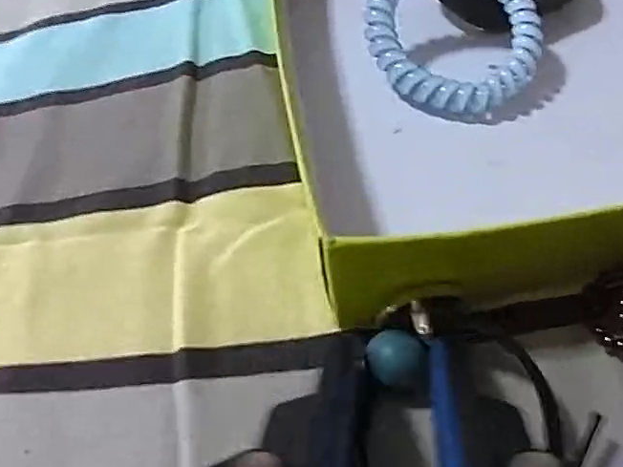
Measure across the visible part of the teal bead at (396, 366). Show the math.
Physical size ≈ 1.3 cm
Endpoints: (396, 329), (396, 390)
Size in the image = 390 - 329 = 61 px
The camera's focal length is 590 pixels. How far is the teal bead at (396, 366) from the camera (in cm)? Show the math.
Distance = focal length * physical size / size in the image = 590 * 1.3 / 61 = 12.6 cm
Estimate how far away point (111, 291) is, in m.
0.138
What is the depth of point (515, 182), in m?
0.158
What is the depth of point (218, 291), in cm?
13.9
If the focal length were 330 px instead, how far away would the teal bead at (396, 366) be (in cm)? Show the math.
Distance = focal length * physical size / size in the image = 330 * 1.3 / 61 = 7.0 cm
